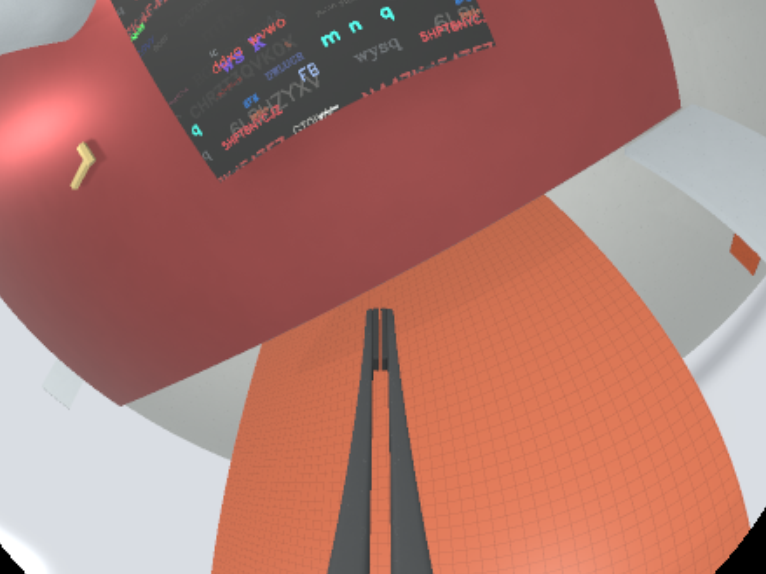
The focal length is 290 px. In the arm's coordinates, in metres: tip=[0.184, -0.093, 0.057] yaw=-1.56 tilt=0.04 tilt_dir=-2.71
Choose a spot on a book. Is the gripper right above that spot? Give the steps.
Book: at (281, 16)
Where the gripper would land: (377, 251)
Error right in the picture ≈ -0.035 m
Error up in the picture ≈ 0.122 m
Picture right, in the arm's axes = (cos(yaw), sin(yaw)) = (cos(-1.56), sin(-1.56)) = (0.011, -1.000)
Picture up, in the arm's axes = (-sin(yaw), cos(yaw)) = (1.000, 0.011)
Move = error right * picture right + error up * picture up = -0.035 * (0.011, -1.000) + 0.122 * (1.000, 0.011) = (0.122, 0.036) m
Target = tip + move = (0.184, -0.093) + (0.122, 0.036) = (0.306, -0.057) m
Distance to move = sqrt(0.122^2 + 0.036^2) = 0.127 m
Lined up (within 0.02 m)? 0.127 >= 0.02, so no
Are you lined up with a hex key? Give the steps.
Hex key: at (86, 164)
Where the gripper would land: (377, 251)
Error right in the picture ≈ -0.184 m
Error up in the picture ≈ 0.078 m
Picture right, in the arm's axes = (cos(yaw), sin(yaw)) = (cos(-1.56), sin(-1.56)) = (0.011, -1.000)
Picture up, in the arm's axes = (-sin(yaw), cos(yaw)) = (1.000, 0.011)
Move = error right * picture right + error up * picture up = -0.184 * (0.011, -1.000) + 0.078 * (1.000, 0.011) = (0.076, 0.185) m
Target = tip + move = (0.184, -0.093) + (0.076, 0.185) = (0.260, 0.092) m
Distance to move = sqrt(0.076^2 + 0.185^2) = 0.200 m
Lined up (within 0.02 m)? 0.200 >= 0.02, so no
